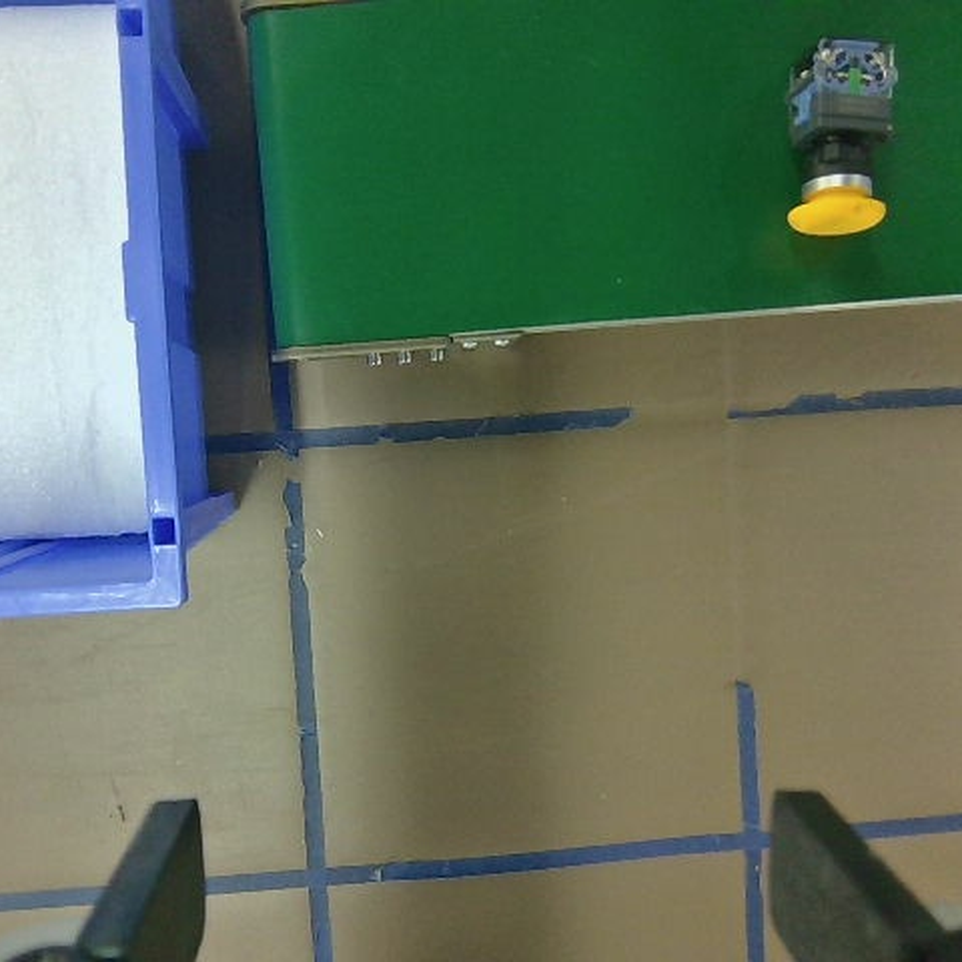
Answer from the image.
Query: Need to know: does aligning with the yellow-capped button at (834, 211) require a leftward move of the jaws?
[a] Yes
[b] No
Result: b
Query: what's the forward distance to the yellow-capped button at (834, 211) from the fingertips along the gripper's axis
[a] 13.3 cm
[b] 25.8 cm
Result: b
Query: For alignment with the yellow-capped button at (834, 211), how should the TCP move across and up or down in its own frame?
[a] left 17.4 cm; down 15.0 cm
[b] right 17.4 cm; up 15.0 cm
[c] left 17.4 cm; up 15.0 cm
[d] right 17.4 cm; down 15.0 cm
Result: b
